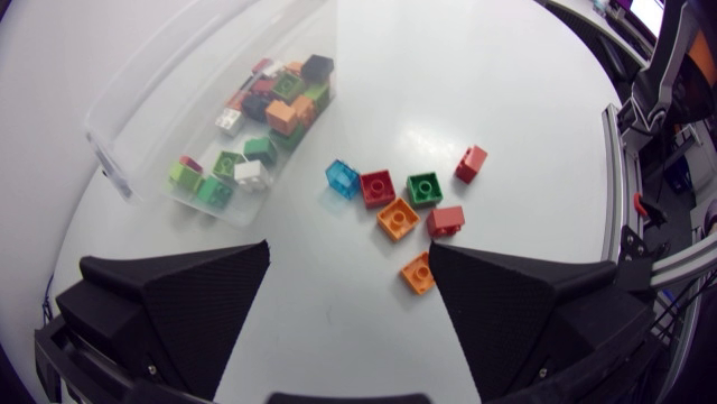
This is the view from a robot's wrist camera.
1. Measure the straight-line distance from the spot at [372, 187] to the spot at [412, 309]. In centimeters, please.
Looks like 13.2 centimetres.
2. the depth at the spot at [281, 152], in centimeters?
It's about 27.8 centimetres away.
3. How far does the spot at [143, 170] sit from the spot at [281, 152], in centimeters?
Somewhere around 17.7 centimetres.
4. What's the depth of the spot at [354, 73] in this frame, in centimeters?
Around 36.3 centimetres.
